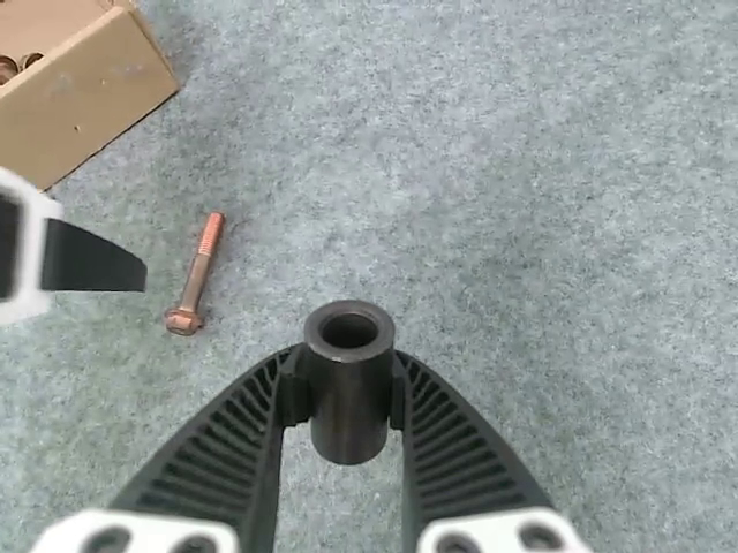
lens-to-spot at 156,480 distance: 3.3 inches
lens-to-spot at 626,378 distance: 10.1 inches
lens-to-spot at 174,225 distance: 12.4 inches
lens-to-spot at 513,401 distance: 10.2 inches
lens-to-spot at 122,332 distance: 11.6 inches
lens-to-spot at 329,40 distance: 14.0 inches
